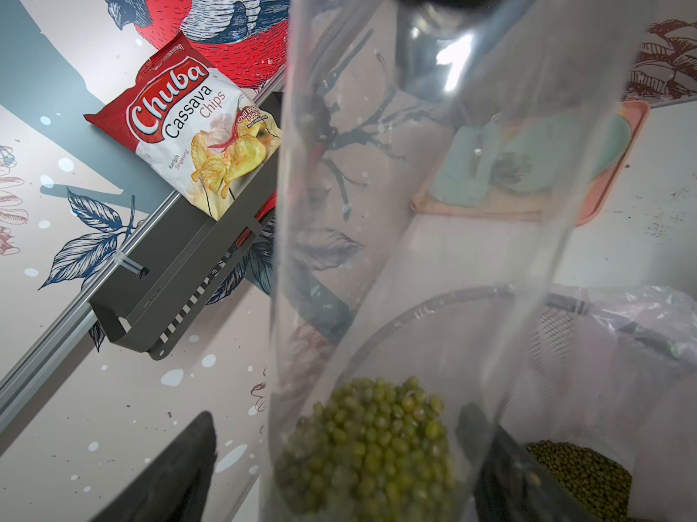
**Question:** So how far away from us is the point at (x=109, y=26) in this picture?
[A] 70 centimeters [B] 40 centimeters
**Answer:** B

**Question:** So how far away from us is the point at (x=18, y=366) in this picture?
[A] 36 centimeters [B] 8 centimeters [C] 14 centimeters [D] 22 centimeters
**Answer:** A

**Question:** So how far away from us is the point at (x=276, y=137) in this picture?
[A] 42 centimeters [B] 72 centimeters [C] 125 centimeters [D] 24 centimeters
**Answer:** A

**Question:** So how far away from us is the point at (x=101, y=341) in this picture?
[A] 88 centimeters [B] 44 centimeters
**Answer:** B

